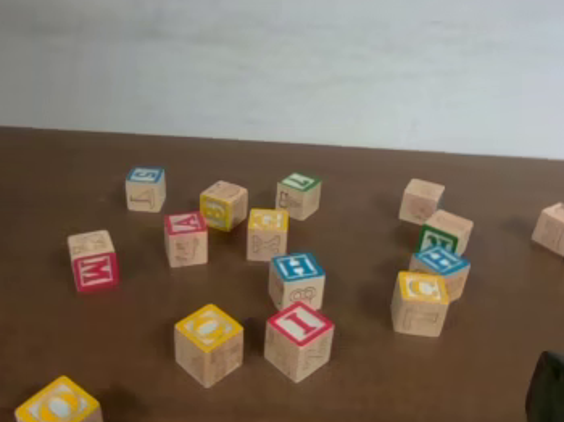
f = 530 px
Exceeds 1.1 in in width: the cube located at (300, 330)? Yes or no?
yes
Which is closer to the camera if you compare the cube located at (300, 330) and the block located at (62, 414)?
the block
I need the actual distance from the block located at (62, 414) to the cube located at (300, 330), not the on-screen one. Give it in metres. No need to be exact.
0.14 m
